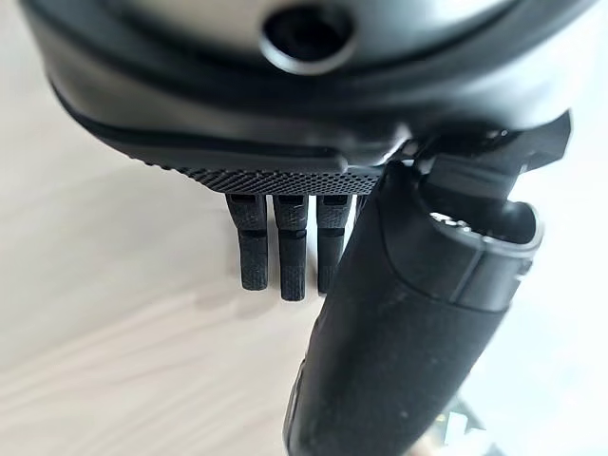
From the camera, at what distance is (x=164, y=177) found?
13.4 cm

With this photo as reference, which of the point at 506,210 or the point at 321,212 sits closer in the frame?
the point at 506,210

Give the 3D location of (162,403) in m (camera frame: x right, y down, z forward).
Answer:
(-0.096, 0.101, 0.178)

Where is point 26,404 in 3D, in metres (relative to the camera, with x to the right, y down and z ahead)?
(-0.160, 0.090, 0.154)

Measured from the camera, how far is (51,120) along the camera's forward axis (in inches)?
4.55

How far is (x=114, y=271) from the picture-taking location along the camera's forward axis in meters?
0.143

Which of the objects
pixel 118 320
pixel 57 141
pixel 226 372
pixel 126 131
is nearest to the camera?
pixel 126 131

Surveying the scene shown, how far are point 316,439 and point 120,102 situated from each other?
8.9 centimetres

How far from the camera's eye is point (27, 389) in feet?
0.497

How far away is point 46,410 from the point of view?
0.520ft

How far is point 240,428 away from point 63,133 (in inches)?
8.02

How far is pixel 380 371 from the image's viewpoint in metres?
0.064

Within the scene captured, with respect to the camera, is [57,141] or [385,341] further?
[57,141]

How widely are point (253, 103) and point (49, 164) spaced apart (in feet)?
0.418

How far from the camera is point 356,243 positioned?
0.214ft

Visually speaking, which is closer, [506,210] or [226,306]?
[506,210]

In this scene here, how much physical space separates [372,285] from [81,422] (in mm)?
209

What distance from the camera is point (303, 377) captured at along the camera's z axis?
8.1 centimetres

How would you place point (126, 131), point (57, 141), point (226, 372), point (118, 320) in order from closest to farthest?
point (126, 131), point (57, 141), point (118, 320), point (226, 372)

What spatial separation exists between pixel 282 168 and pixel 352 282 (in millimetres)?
30

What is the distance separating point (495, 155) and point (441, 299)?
0.092 feet

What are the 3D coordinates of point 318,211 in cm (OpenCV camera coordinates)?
(0.0, -1.4, 14.9)

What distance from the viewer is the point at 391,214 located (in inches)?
2.27
